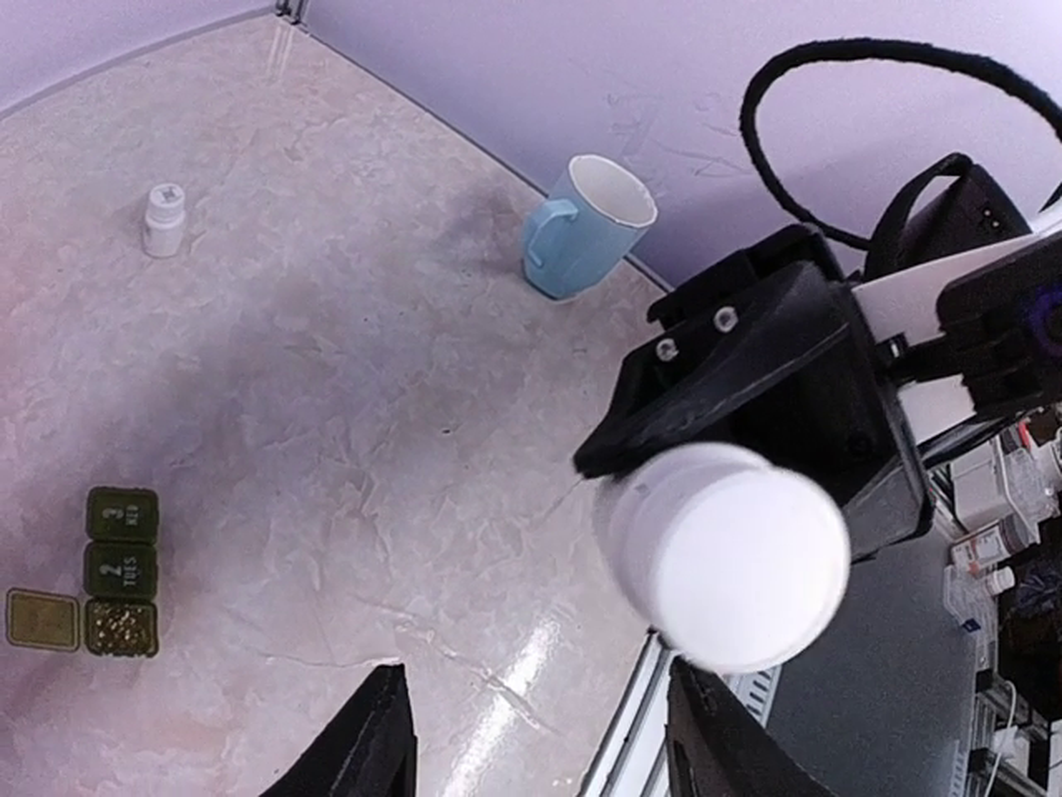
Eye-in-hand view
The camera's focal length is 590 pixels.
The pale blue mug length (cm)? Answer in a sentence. The estimate for the length of the pale blue mug is 12.8 centimetres.
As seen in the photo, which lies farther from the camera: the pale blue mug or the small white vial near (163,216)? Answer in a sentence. Of the pale blue mug and the small white vial near (163,216), the camera is farther from the pale blue mug.
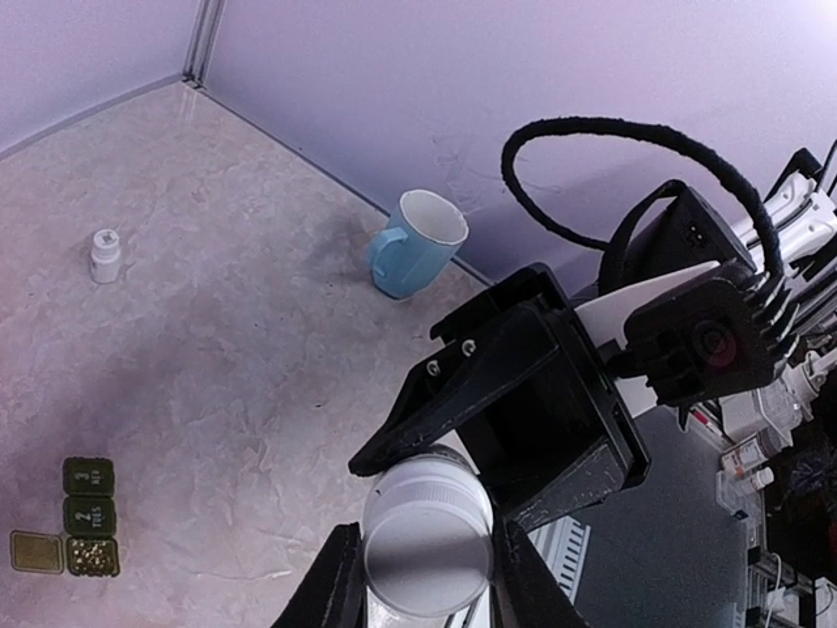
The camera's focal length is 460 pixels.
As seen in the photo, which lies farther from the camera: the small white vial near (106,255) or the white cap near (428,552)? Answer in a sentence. Of the small white vial near (106,255) and the white cap near (428,552), the camera is farther from the small white vial.
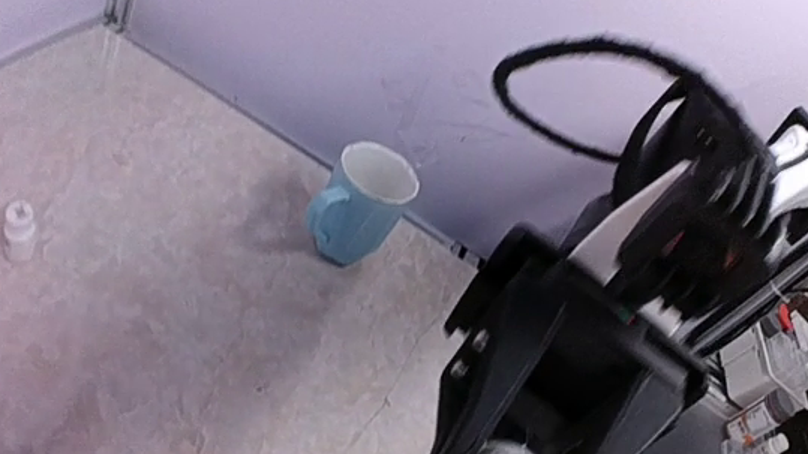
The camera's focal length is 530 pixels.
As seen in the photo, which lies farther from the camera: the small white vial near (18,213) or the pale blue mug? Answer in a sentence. Of the small white vial near (18,213) and the pale blue mug, the camera is farther from the pale blue mug.
